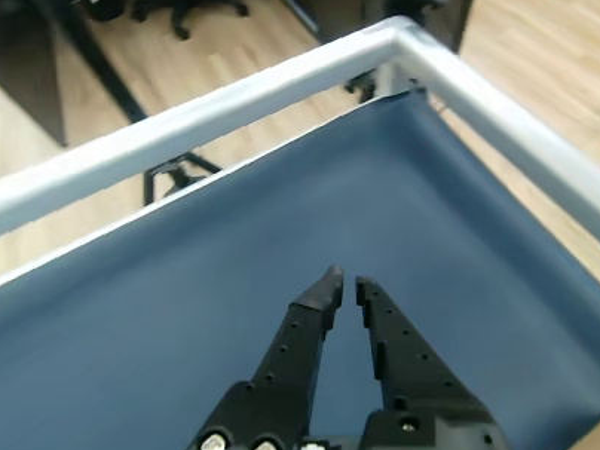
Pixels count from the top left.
### Let me know the depth of pixel (183, 394). Report lengths in centimeters. Roughly is fine.
31 cm.

### Distance of pixel (507, 210) relative to pixel (568, 275)? Report lengths in centimeters. Roughly is fine.
8 cm.

### Can you tell how far pixel (202, 274) is from the camera? Report lengths in centimeters. Roughly is fine.
36 cm.

### Work out whether pixel (27, 315) or pixel (568, 275) is the more distant one.
Pixel (27, 315).

### Based on this photo, what's the distance between pixel (303, 75) and pixel (27, 315)? Report lengths in centimeters. Roughly is fine.
36 cm.

### I'm checking: pixel (496, 207) further than 70 cm from the camera? Reply YES or NO.
NO.

### What's the camera's distance to pixel (507, 210)? Report lengths in centimeters. Roughly is fine.
35 cm.

### Please estimate how far pixel (183, 394) lies from pixel (202, 274). Report lengths in centimeters. Roughly is fine.
10 cm.

